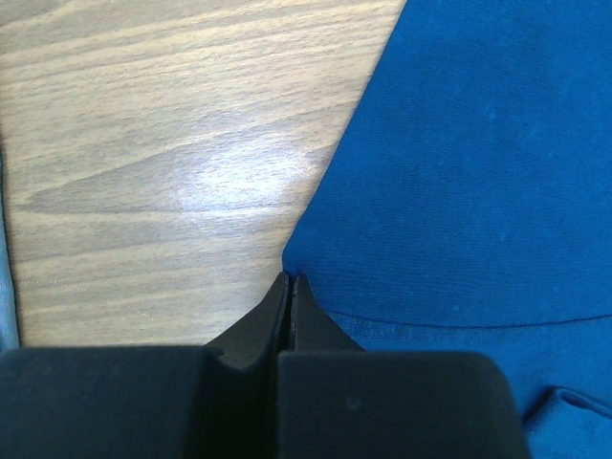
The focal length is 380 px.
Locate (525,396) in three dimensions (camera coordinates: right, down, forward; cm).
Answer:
(9.0, 6.8, 15.4)

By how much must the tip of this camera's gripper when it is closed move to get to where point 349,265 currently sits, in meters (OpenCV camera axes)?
(0.023, -0.006, 0.000)

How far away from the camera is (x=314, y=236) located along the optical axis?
148 mm

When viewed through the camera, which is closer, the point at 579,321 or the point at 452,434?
the point at 452,434

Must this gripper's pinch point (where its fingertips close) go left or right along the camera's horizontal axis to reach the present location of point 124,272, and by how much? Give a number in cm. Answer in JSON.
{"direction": "left", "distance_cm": 7.1}

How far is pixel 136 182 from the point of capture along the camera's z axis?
0.487 ft

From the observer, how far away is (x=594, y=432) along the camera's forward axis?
153 mm

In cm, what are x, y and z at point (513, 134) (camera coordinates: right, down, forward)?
(7.4, -3.6, 13.5)

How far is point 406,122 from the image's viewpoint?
0.448 ft

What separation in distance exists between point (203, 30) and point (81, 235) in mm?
96

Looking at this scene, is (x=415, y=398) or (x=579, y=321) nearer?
(x=415, y=398)

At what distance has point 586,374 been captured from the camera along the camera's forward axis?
0.494 ft

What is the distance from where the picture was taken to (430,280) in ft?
0.484

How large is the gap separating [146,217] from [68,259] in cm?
4.1

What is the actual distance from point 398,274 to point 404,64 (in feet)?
0.256

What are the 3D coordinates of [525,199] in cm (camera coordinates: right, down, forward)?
(8.1, -1.3, 13.9)

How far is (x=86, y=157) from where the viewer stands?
0.484 feet

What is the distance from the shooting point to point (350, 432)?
0.094ft

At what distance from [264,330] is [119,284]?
100 millimetres

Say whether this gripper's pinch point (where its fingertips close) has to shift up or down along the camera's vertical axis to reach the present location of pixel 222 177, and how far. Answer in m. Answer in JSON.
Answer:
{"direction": "up", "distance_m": 0.041}

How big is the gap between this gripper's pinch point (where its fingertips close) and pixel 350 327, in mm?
31

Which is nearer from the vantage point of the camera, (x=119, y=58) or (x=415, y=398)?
(x=415, y=398)

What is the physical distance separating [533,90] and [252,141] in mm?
103

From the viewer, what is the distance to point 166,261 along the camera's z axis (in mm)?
155

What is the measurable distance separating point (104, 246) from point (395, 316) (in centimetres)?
12.4
